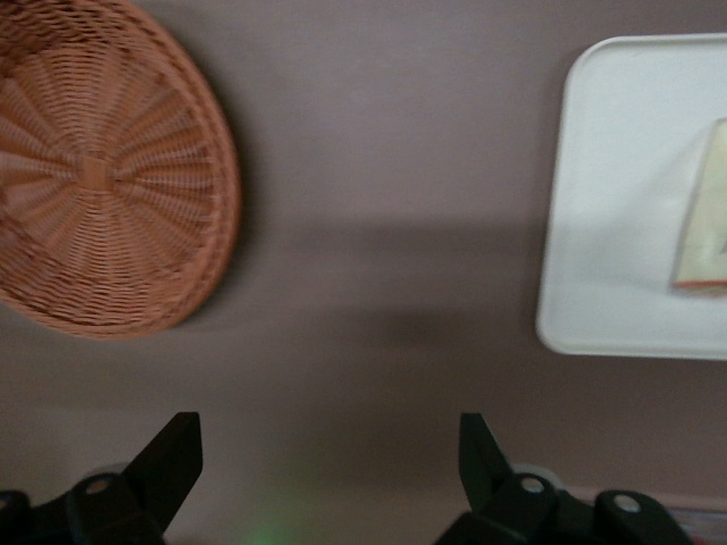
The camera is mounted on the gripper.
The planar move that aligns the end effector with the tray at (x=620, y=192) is 23 centimetres right and 9 centimetres up.
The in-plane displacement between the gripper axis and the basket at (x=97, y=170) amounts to 23 centimetres left and 11 centimetres up.
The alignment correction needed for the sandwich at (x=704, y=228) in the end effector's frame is 30 centimetres right and 6 centimetres up.
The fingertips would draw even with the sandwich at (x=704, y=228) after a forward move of 22 centimetres.
